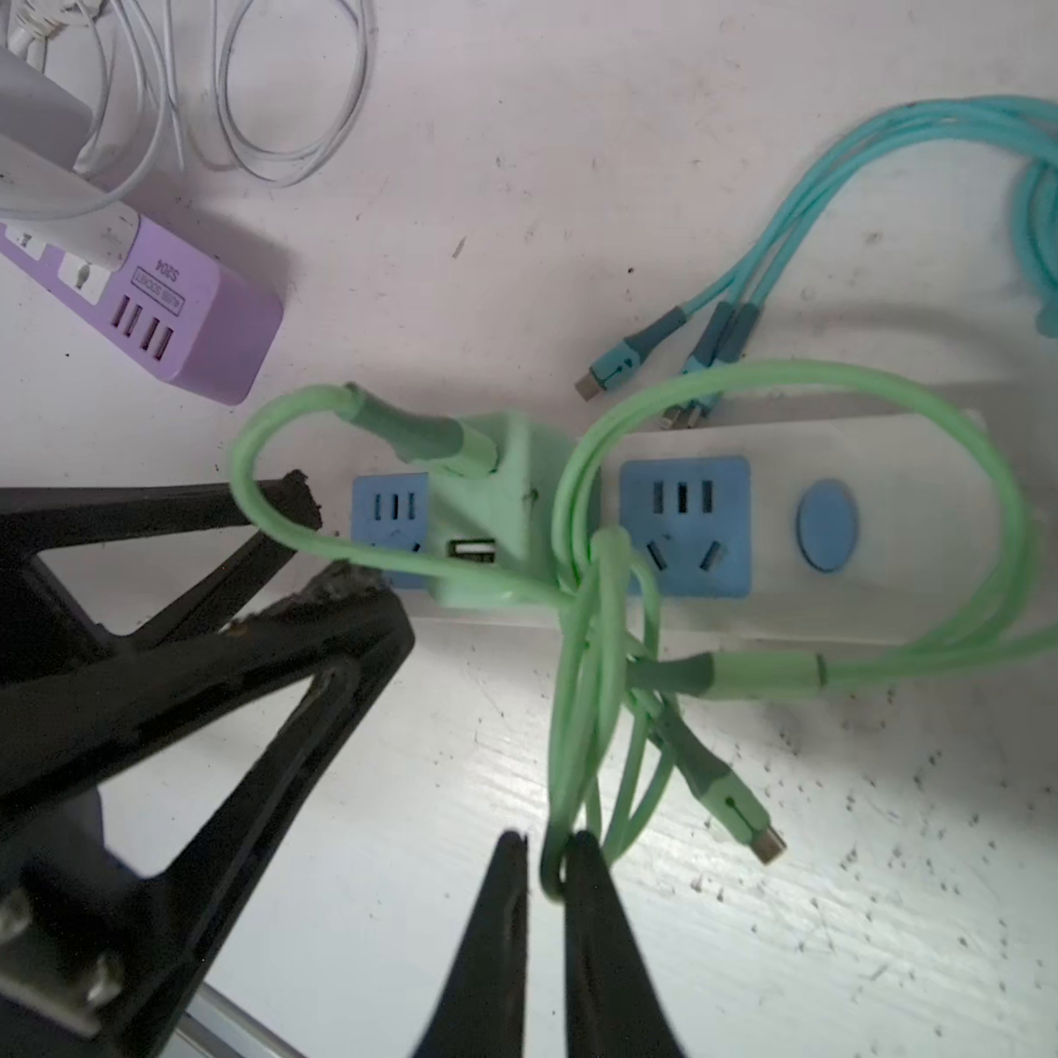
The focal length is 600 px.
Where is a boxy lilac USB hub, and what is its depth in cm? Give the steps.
Position in the image: (191, 321)
Endpoints: (104, 335), (167, 231)
Span in the image = √((167 - 104)² + (335 - 231)²) = 122 px
Real span ≈ 4.8 cm
Distance = focal length × real span / span in the image = 600 × 4.8 / 122 = 23.6 cm
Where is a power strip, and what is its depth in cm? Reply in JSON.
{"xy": [868, 516], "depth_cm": 12.9}
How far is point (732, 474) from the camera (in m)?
0.139
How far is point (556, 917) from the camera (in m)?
0.189
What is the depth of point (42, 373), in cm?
30.8
